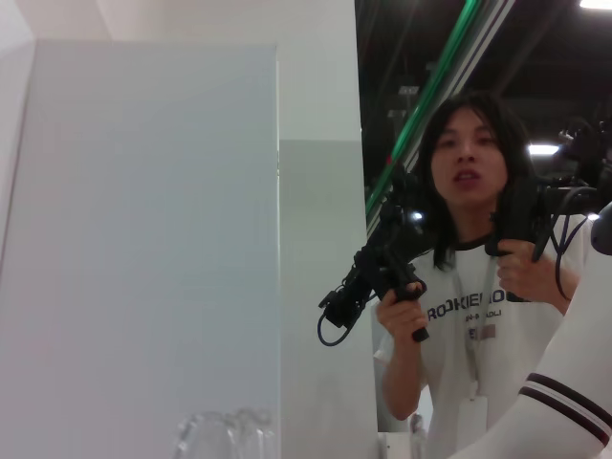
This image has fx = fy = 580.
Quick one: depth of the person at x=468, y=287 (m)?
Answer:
About 1.03m.
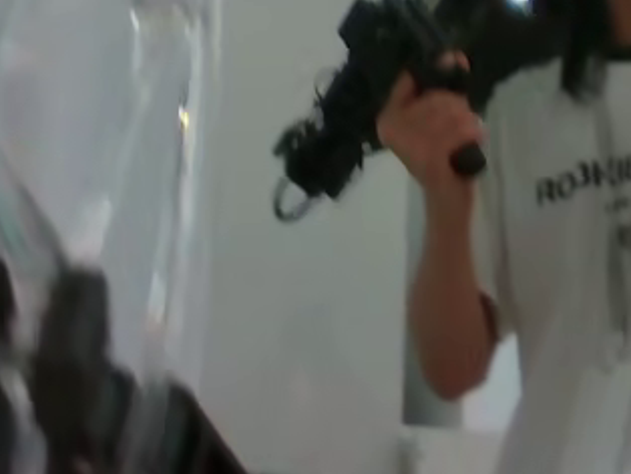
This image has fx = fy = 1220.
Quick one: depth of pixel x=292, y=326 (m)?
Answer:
About 1.78m.
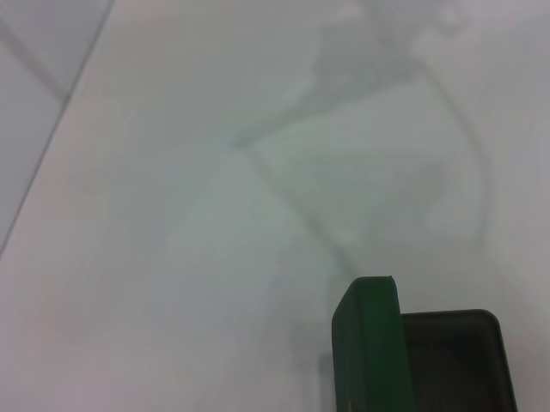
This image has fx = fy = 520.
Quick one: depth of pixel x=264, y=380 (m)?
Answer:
About 0.31m.
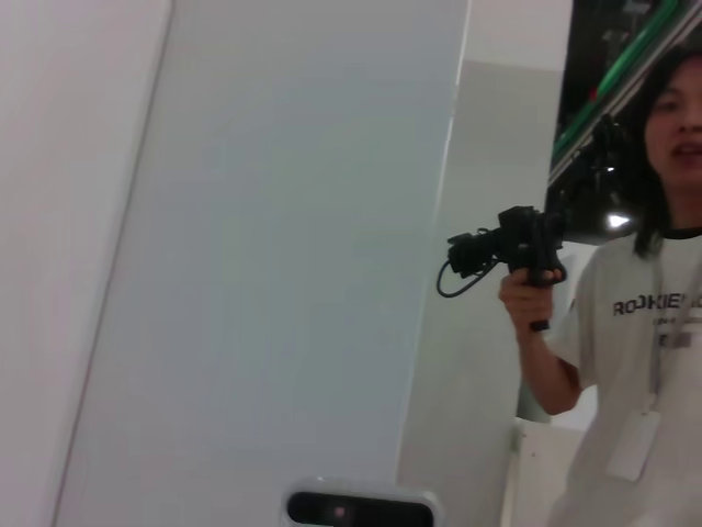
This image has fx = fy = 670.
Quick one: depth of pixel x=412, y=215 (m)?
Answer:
About 0.80m.
